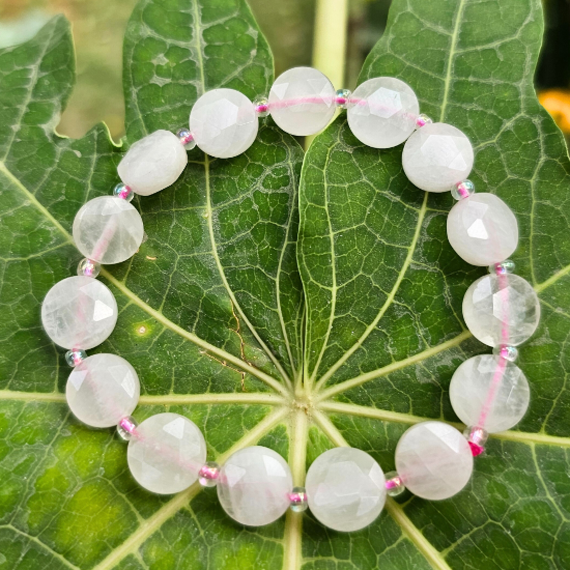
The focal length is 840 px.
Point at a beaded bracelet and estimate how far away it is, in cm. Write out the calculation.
Position in the image: (261, 465)
Edge pixels: (46, 329), (535, 295)
Apparent size = √((535 − 46)² + (329 − 295)²) = 490 px
Actual size ≈ 7.1 cm
Distance from the camera = focal length × actual size / apparent size = 840 × 7.1 / 490 = 12.2 cm
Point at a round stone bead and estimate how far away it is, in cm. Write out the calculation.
Position in the image: (345, 489)
Edge pixels: (335, 448), (357, 530)
Apparent size = √((357 − 335)² + (530 − 448)²) = 85 px
Actual size ≈ 1.2 cm
Distance from the camera = focal length × actual size / apparent size = 840 × 1.2 / 85 = 11.9 cm
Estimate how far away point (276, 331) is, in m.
0.128
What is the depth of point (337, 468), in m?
0.116
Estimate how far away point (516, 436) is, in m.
0.119
